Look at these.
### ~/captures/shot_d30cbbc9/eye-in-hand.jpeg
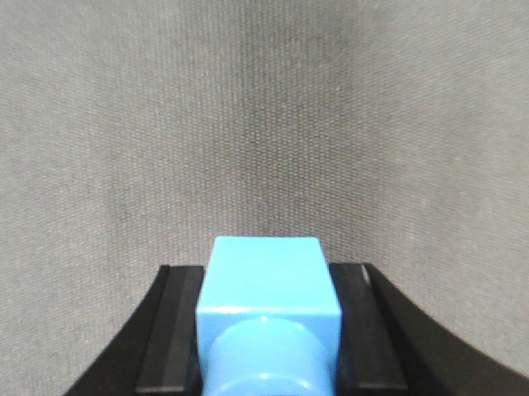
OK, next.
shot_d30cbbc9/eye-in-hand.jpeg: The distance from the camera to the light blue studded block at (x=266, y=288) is 91 millimeters.
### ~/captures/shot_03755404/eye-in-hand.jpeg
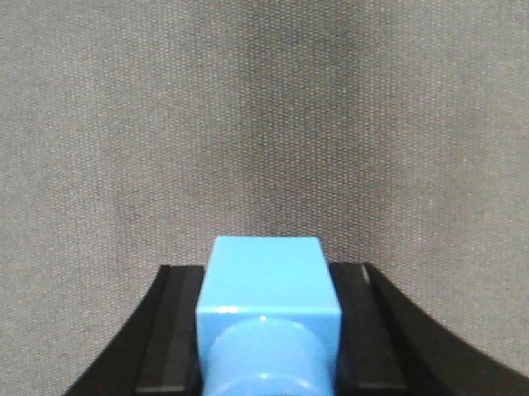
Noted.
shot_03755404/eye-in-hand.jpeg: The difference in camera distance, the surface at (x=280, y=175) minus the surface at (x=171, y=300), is 101 millimeters.
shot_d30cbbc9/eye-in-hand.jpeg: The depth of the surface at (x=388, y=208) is 194 millimeters.
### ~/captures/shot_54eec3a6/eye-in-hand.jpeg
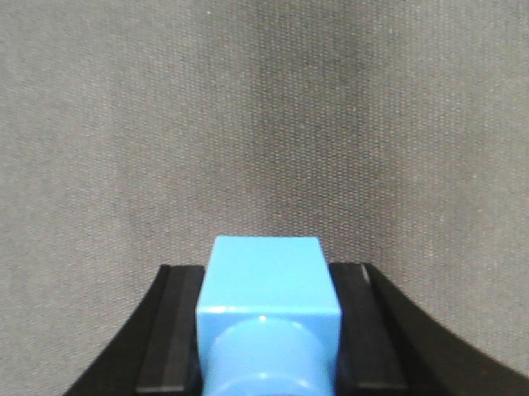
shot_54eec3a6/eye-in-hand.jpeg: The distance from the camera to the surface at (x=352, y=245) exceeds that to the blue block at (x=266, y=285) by 109 millimeters.
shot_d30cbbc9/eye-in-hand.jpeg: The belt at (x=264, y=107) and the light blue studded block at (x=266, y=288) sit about 117 millimeters from each other.
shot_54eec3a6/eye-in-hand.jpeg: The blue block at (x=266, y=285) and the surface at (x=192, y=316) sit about 17 millimeters from each other.
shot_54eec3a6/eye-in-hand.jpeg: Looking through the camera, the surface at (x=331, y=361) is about 82 millimeters away.
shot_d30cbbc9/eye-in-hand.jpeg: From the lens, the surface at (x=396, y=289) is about 98 millimeters away.
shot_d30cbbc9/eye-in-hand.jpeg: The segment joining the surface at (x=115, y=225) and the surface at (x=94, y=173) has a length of 27 millimeters.
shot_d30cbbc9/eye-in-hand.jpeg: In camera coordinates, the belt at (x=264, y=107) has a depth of 192 millimeters.
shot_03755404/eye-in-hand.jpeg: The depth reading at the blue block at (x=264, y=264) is 101 millimeters.
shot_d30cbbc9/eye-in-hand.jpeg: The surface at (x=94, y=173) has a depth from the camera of 200 millimeters.
